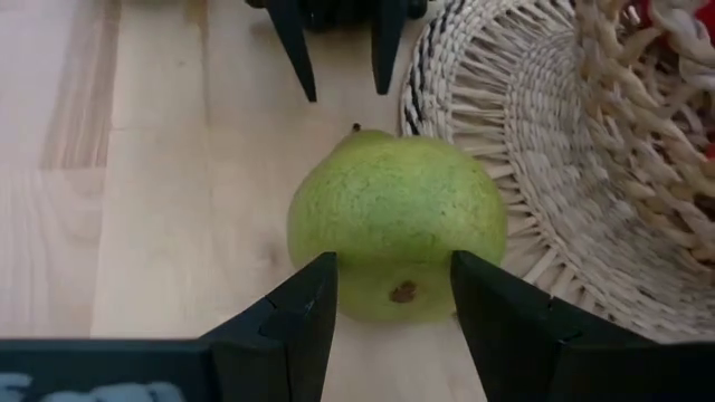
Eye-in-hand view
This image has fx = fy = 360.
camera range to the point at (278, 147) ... 187 millimeters
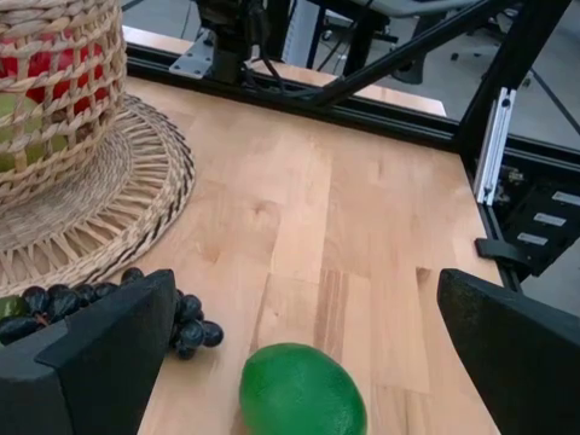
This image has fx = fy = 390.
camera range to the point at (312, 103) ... 562 millimeters
